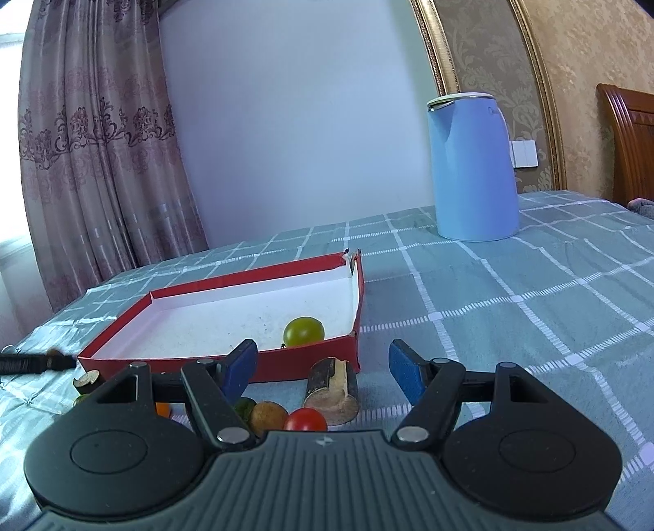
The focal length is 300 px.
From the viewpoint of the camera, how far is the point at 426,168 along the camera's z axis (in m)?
1.02

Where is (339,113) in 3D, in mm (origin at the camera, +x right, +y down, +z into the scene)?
(63, -606, 1055)

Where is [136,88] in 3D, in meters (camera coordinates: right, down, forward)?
(-0.899, -0.889, 1.069)

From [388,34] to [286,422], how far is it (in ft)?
4.02

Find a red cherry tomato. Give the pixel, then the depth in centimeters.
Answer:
[305,419], 16.0 centimeters

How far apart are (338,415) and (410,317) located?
13.6 cm

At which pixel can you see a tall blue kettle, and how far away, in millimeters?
[474, 167], 395 millimeters

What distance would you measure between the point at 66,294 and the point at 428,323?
1.19 meters

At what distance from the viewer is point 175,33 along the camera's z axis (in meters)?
1.09

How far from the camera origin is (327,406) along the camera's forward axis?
172 millimetres

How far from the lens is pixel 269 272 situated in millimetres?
404

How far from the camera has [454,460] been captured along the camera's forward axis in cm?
4.6

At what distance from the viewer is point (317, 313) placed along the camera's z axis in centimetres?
32.5

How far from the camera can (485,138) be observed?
376 millimetres

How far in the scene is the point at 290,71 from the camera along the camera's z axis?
41.09 inches

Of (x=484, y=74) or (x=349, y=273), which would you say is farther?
(x=484, y=74)

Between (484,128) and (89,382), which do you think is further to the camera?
(484,128)

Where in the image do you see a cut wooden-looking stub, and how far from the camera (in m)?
[332, 386], 0.175 m

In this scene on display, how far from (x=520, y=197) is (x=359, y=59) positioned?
775 mm

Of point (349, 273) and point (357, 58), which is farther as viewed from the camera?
point (357, 58)
